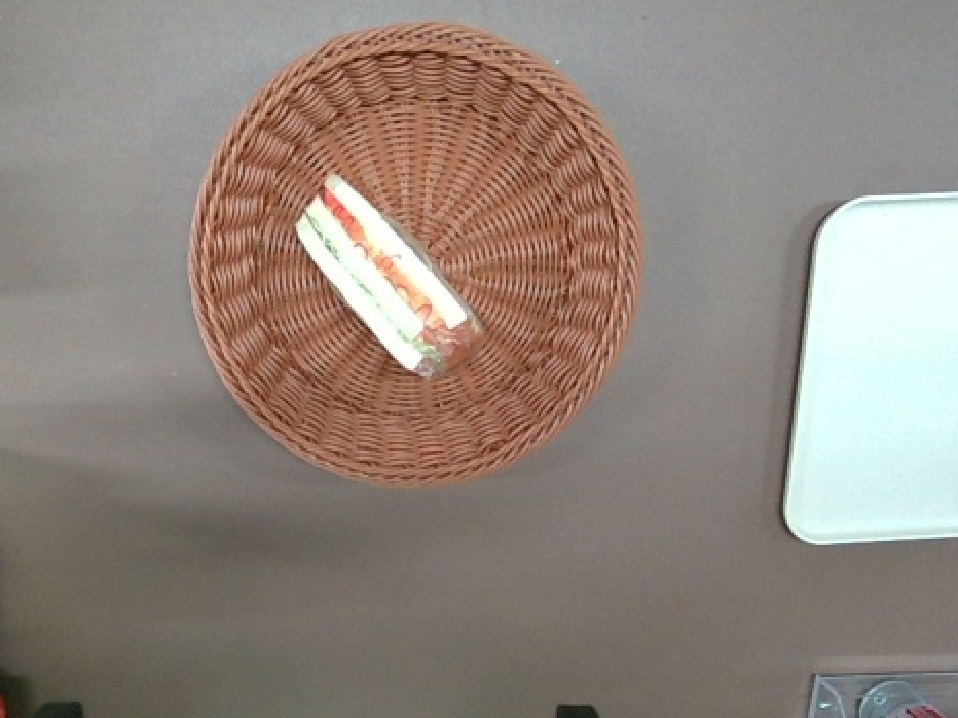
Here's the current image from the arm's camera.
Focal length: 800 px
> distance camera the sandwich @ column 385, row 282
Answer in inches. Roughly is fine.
approx. 19 in
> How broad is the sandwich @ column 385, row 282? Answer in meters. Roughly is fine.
approx. 0.05 m
